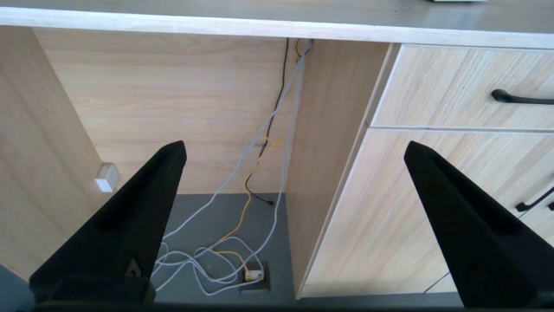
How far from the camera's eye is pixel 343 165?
50.9cm

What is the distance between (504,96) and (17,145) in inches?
39.35

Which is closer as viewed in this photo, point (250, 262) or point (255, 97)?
point (255, 97)

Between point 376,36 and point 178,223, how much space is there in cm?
106.5

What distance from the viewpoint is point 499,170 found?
20.51 inches

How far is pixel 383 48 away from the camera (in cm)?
36.0

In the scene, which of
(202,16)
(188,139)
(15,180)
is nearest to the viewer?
(202,16)

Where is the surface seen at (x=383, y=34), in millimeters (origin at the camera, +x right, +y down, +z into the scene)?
(113, -147, 320)

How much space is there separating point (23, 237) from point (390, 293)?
1.069 m

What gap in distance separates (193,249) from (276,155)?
18.72 inches

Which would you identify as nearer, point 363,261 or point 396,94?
point 396,94

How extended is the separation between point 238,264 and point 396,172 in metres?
0.769

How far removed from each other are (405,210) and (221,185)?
2.672 feet

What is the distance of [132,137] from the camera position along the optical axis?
1018 millimetres

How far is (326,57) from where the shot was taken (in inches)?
24.26

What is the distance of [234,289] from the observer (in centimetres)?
104.2

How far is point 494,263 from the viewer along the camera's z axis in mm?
77

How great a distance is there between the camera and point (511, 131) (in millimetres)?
452

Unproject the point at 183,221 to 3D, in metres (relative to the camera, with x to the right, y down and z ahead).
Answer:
(-0.393, 0.218, 1.180)

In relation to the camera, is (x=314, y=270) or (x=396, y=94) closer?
(x=396, y=94)

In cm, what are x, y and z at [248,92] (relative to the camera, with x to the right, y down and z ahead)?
(-10.1, -23.5, 91.3)

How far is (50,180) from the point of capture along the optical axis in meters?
0.824

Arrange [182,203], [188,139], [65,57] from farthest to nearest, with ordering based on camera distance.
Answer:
1. [182,203]
2. [188,139]
3. [65,57]
